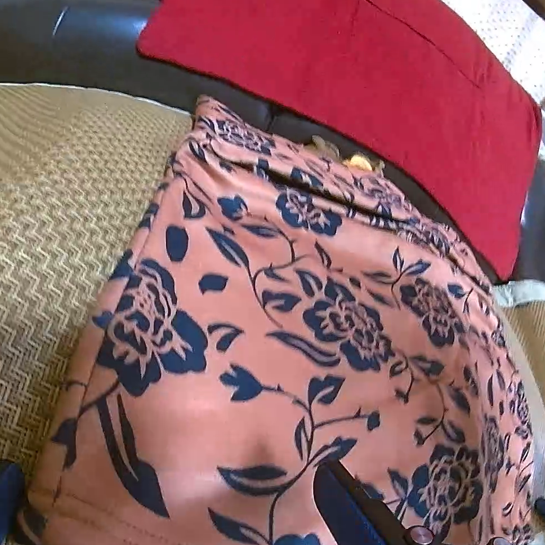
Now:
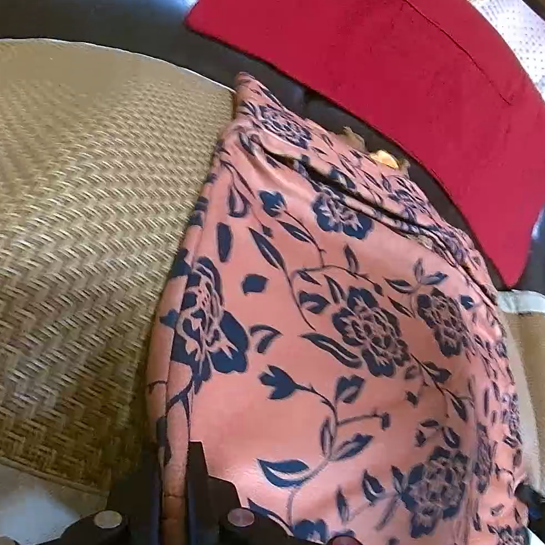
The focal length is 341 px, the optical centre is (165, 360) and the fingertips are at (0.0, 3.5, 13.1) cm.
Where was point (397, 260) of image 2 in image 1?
[374, 253]
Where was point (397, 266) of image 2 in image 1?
[374, 258]
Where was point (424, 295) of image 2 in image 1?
[407, 286]
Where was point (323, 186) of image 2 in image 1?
[288, 189]
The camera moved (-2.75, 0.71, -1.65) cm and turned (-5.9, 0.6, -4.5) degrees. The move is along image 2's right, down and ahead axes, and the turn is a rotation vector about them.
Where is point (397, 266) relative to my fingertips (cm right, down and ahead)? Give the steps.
In image 1: (374, 258)
Lens distortion: too large to triangulate
Depth by eye ≈ 23.8 cm
Right of the camera ≈ 20.1 cm
Down from the camera ≈ -8.2 cm
Offset = (right, down, depth) - fingertips = (20.1, -8.2, 23.8) - (0.0, 3.5, 13.1) = (20.1, -11.7, 10.7) cm
If I closed now, would that point be between the fingertips? no
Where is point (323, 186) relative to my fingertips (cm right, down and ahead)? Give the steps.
In image 1: (288, 189)
Lens distortion: too large to triangulate
Depth by eye ≈ 24.8 cm
Right of the camera ≈ 13.9 cm
Down from the camera ≈ -15.3 cm
Offset = (right, down, depth) - fingertips = (13.9, -15.3, 24.8) - (0.0, 3.5, 13.1) = (13.9, -18.8, 11.7) cm
If I closed now, would that point be between the fingertips? no
